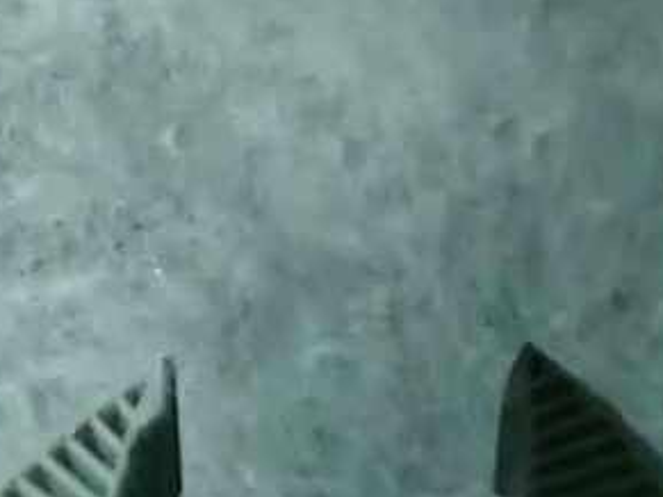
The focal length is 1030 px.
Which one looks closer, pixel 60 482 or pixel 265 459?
pixel 60 482

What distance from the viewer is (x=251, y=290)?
0.483 ft

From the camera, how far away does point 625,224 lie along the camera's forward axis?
5.73 inches

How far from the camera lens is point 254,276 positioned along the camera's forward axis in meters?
0.147

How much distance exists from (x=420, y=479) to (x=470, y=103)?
5.3cm

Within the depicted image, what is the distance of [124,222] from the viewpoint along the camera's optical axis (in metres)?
0.149

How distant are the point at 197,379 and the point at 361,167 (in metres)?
0.038

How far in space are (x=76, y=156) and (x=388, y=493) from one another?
0.216 feet

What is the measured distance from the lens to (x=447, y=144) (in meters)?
0.147

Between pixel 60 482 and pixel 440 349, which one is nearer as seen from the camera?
pixel 60 482

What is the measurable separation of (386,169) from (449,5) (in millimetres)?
26

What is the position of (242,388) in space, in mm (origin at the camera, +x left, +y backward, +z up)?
(13, -146, -20)

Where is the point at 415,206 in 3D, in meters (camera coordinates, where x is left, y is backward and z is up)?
(-0.012, -0.147, 0.006)

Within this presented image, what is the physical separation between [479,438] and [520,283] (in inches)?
0.88

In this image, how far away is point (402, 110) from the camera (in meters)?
0.148

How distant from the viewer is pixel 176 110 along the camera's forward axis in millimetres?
149

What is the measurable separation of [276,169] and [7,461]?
0.187ft

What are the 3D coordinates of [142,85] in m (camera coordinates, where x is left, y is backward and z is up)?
(0.028, -0.150, 0.024)

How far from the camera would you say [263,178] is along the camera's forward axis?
148 mm

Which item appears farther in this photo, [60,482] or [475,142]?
[475,142]

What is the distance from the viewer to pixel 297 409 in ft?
0.478
